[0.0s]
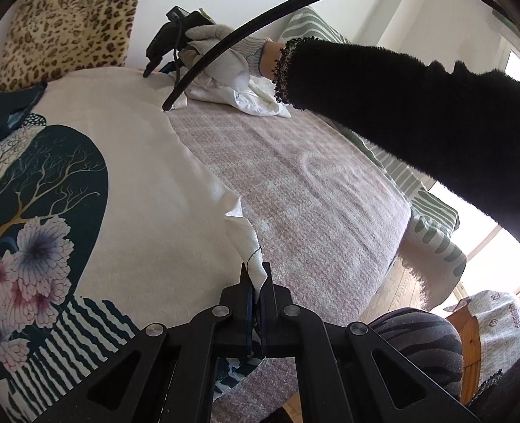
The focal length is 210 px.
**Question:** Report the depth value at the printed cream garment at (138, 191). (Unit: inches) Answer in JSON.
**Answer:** {"value_in": 5.8}

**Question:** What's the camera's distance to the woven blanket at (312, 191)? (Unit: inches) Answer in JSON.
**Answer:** {"value_in": 10.0}

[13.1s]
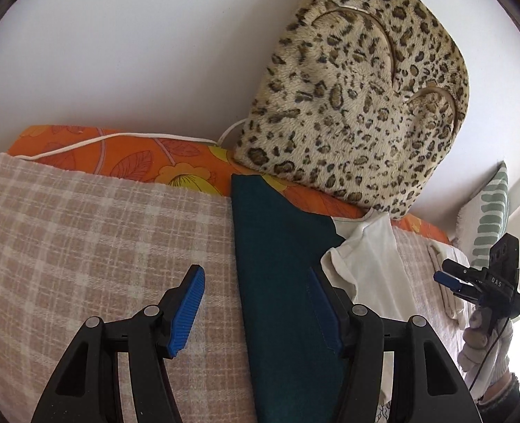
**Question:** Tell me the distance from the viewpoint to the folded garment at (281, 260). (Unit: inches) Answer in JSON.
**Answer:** {"value_in": 7.5}

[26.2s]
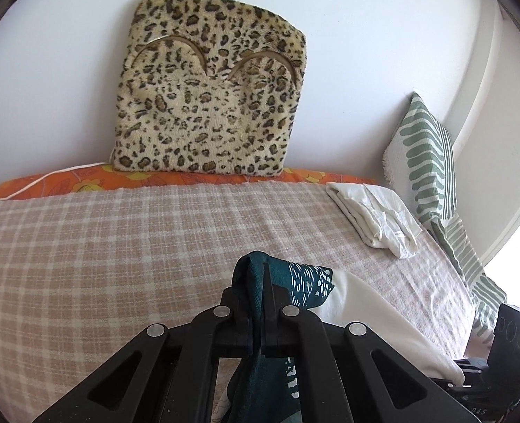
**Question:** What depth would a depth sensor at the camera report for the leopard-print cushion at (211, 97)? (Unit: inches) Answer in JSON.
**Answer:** {"value_in": 13.7}

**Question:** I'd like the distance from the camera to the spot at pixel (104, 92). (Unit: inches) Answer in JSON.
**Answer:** {"value_in": 11.3}

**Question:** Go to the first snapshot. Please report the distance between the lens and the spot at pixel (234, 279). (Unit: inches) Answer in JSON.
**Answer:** {"value_in": 5.2}

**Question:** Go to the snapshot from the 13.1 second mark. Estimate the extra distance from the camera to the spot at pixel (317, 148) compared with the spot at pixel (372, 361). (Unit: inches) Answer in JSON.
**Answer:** {"value_in": 8.4}

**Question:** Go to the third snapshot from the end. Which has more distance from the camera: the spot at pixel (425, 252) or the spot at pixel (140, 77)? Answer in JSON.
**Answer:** {"value": "spot at pixel (425, 252)"}

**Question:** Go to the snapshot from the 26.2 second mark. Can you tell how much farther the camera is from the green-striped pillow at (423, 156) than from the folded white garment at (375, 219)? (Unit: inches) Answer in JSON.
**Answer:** {"value_in": 9.0}

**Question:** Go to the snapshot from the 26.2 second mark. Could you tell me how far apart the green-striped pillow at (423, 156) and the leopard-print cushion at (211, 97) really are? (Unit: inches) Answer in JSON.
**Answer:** {"value_in": 30.0}

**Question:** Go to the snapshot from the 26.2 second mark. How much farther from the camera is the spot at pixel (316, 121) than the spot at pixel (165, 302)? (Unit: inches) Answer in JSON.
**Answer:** {"value_in": 13.8}

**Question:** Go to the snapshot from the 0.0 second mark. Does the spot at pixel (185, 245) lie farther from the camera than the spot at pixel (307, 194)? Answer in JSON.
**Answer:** {"value": false}

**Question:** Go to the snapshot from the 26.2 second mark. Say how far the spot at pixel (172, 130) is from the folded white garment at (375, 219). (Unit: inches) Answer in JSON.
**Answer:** {"value_in": 16.9}

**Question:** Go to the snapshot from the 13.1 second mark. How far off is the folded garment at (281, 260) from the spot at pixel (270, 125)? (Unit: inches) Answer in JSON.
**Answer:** {"value_in": 6.0}

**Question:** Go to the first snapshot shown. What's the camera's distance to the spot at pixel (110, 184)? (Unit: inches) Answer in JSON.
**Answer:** {"value_in": 5.4}

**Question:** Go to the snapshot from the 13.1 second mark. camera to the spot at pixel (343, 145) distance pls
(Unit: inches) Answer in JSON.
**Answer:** {"value_in": 10.3}

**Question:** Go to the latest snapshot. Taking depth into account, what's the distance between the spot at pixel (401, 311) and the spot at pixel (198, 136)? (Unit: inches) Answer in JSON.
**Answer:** {"value_in": 19.3}

